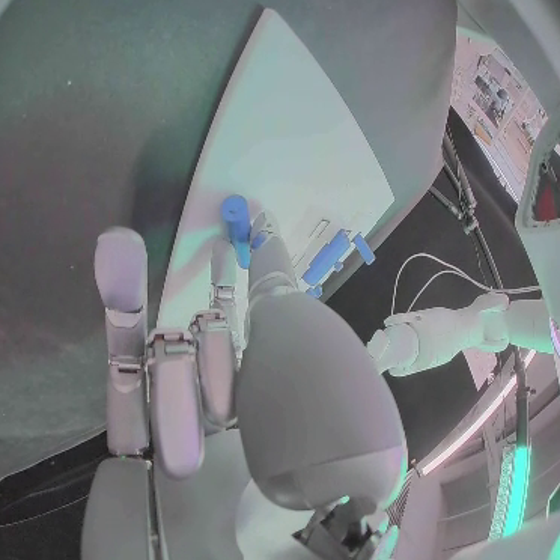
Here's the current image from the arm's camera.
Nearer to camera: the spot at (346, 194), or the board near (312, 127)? the board near (312, 127)
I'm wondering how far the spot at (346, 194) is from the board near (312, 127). 10.6 cm
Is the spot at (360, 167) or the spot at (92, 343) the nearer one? the spot at (92, 343)
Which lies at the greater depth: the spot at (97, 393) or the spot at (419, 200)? the spot at (419, 200)
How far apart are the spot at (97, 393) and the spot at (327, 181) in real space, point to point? 28.3 cm
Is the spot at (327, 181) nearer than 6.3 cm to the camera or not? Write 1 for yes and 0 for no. 0
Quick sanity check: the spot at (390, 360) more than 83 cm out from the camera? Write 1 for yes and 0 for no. 0
